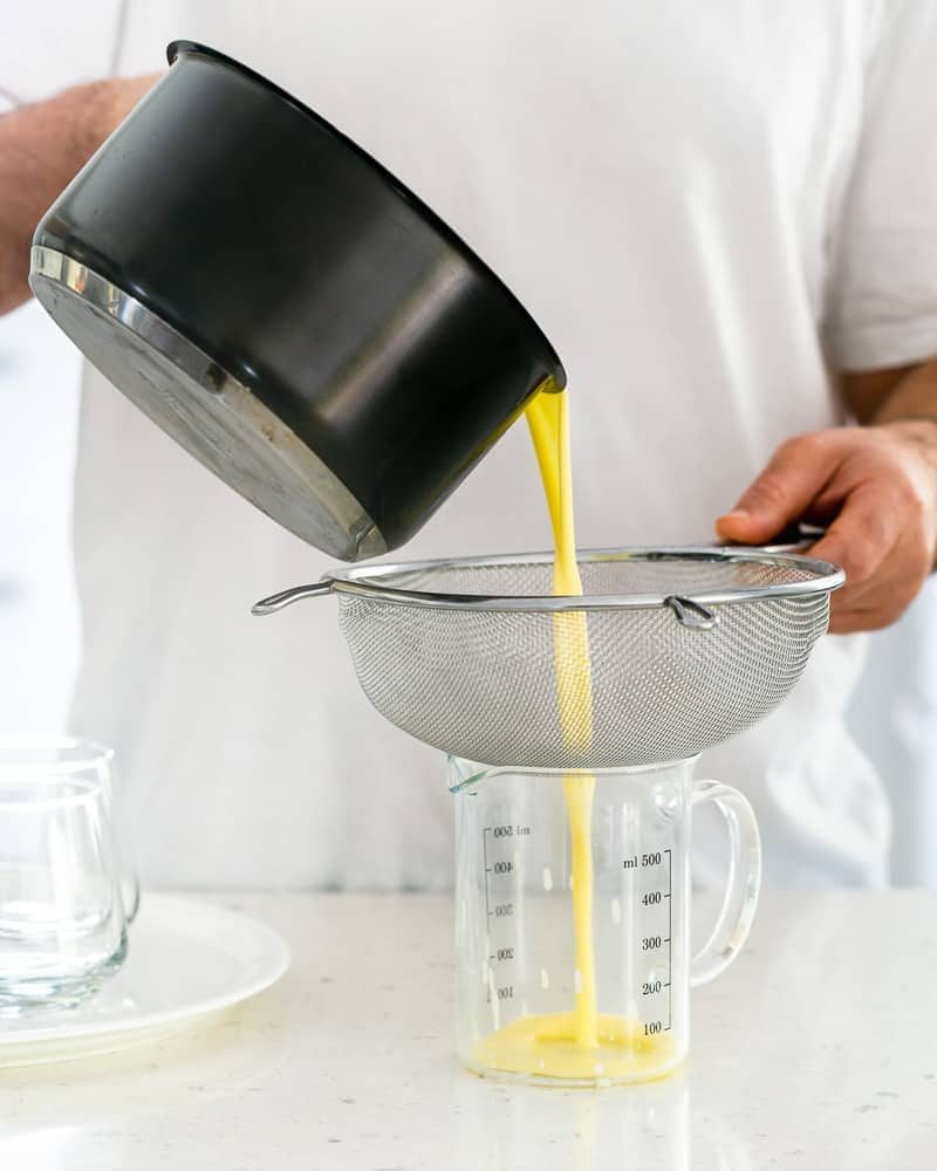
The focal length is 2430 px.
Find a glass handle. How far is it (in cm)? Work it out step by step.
Location: (737, 882)
Edges: (720, 973), (737, 791)
Apparent size = sqrt((737 - 720)^2 + (973 - 791)^2) = 183 px
True size: about 7.4 cm
Depth = focal length * true size / apparent size = 2430 * 7.4 / 183 = 98.3 cm
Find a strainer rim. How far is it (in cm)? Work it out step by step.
Location: (588, 602)
Edges: (328, 584), (845, 574)
Apparent size = sqrt((845 - 328)^2 + (584 - 574)^2) = 517 px
True size: about 19.9 cm
Depth = focal length * true size / apparent size = 2430 * 19.9 / 517 = 93.5 cm
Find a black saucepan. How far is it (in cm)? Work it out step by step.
Location: (288, 308)
Edges: (105, 144), (466, 467)
Apparent size = sqrt((466 - 105)^2 + (467 - 144)^2) = 484 px
True size: about 17.2 cm
Depth = focal length * true size / apparent size = 2430 * 17.2 / 484 = 86.4 cm
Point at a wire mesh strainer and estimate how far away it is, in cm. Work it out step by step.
Location: (638, 646)
Edges: (254, 609), (826, 628)
Apparent size = sqrt((826 - 254)^2 + (628 - 609)^2) = 572 px
True size: about 21.8 cm
Depth = focal length * true size / apparent size = 2430 * 21.8 / 572 = 92.6 cm
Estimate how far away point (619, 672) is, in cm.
90.9
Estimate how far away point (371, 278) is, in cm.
85.4
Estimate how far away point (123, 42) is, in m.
1.29
